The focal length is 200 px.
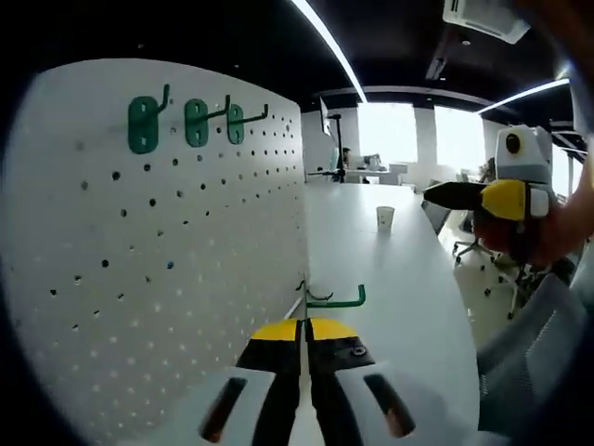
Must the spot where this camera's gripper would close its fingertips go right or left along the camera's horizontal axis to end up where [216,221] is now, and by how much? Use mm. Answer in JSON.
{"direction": "left", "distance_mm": 77}

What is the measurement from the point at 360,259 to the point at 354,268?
0.049 metres

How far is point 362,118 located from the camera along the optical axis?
4650 millimetres

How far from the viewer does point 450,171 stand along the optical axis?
4.130m

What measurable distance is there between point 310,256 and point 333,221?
1.012 ft

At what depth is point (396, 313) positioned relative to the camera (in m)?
0.313

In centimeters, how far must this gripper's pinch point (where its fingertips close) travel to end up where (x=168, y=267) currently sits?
10.4

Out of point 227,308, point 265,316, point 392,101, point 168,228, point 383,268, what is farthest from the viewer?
point 392,101

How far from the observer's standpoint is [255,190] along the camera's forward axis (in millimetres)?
226

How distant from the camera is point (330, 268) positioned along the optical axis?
0.486 meters

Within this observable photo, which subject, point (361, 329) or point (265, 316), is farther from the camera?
point (361, 329)

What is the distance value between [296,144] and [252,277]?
22.0 cm

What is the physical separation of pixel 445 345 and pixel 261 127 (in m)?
0.429

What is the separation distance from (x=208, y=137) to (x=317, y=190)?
1.409 meters

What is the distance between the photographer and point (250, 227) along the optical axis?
223 mm

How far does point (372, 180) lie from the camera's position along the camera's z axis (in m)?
3.850

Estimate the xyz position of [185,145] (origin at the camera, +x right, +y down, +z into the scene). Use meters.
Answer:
(-0.094, -0.066, 0.130)

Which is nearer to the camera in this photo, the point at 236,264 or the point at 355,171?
the point at 236,264

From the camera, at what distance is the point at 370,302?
0.355 m

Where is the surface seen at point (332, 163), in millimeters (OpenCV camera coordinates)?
(373, -725, 2164)

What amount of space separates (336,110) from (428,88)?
2.681 metres

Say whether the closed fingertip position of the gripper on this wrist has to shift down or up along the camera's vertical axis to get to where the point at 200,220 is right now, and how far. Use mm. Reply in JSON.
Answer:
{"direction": "up", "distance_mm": 56}

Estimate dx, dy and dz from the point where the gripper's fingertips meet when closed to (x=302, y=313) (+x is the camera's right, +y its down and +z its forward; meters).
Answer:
(0.006, 0.113, 0.223)

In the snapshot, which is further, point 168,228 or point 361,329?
point 361,329

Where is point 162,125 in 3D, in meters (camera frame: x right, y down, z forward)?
(-0.104, -0.076, 0.106)

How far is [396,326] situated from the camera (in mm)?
284

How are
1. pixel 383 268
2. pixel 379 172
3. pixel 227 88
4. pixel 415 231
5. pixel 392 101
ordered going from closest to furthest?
pixel 227 88, pixel 383 268, pixel 415 231, pixel 379 172, pixel 392 101
